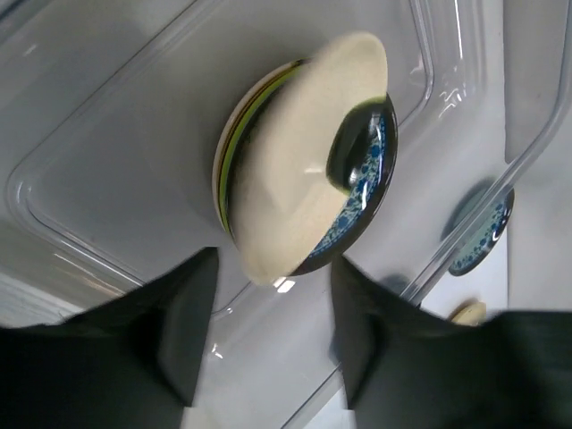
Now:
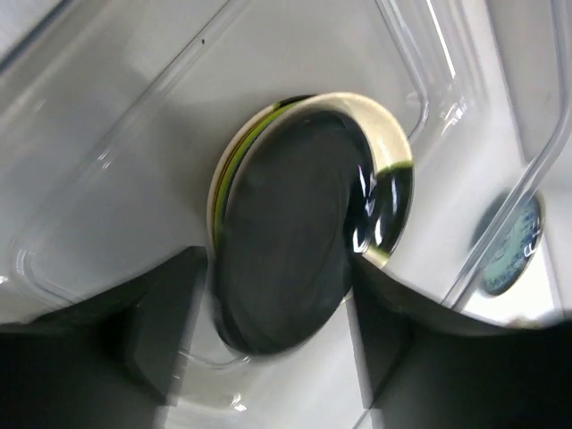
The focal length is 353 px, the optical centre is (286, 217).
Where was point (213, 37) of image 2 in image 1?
out of view
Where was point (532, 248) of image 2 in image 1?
[495, 236]
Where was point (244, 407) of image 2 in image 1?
[220, 356]
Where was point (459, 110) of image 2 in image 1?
[459, 95]
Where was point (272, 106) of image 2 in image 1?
[290, 63]
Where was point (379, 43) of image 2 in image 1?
[398, 15]
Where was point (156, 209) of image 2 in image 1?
[160, 155]
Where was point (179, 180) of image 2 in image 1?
[186, 129]
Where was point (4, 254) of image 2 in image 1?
[0, 182]
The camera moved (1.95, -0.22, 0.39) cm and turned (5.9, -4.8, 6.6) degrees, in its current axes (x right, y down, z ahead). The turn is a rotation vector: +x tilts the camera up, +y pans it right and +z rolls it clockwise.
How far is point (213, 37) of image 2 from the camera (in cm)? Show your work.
Match in image 1: out of view, so can't triangulate
Estimated depth ≈ 20.5 cm
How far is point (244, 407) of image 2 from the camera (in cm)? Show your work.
Match in image 1: (220, 356)
Lens distortion: small
With the camera's turn undone = (220, 356) rotated by (-5.9, 4.8, -6.6) degrees = (267, 403)
Disparity in x = 267 − 244 = 23 px
Pixels from centre = 267 − 286 = -19 px
Depth = (focal length × move right − pixels from centre × move ahead) / disparity = (353 × 1.95 − (-19) × 0.39) / 23 = (688.35 − (-7.41)) / 23 = 695.76 / 23 = 30.3 cm
